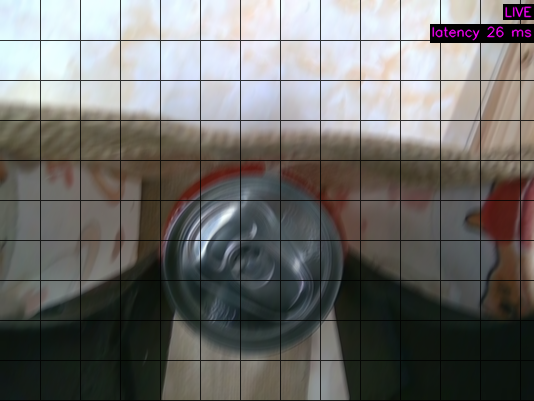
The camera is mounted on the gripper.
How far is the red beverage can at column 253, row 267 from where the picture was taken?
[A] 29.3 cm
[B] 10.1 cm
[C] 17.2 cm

B

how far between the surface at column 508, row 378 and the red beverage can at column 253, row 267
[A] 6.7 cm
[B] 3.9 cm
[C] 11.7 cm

A

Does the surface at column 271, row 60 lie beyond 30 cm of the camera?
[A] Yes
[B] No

B

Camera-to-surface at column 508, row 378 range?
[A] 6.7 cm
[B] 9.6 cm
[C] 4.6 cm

C

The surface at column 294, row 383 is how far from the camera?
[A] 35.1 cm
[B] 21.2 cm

B

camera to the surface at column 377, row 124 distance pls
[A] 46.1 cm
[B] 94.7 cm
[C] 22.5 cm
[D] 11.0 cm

C

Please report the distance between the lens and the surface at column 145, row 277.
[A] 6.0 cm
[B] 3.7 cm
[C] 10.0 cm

C

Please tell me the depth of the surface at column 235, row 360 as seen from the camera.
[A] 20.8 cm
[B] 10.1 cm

A

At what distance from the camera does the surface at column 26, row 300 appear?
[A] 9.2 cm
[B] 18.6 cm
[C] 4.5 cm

A

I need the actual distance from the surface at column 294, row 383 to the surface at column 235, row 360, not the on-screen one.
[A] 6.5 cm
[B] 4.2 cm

B

